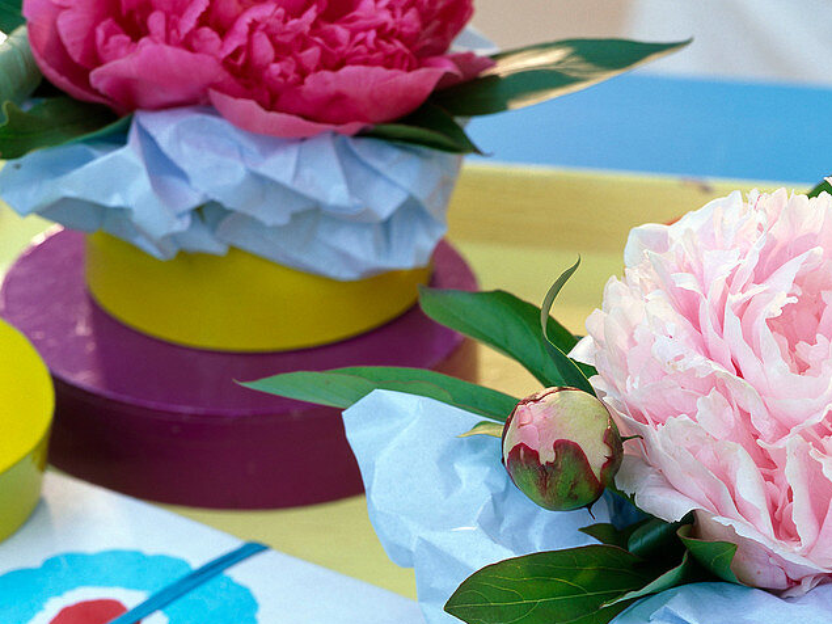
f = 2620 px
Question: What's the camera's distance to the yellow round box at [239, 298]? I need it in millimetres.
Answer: The yellow round box at [239, 298] sits 789 mm from the camera.

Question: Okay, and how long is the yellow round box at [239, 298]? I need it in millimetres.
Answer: Tip to tip, the yellow round box at [239, 298] measures about 97 mm.

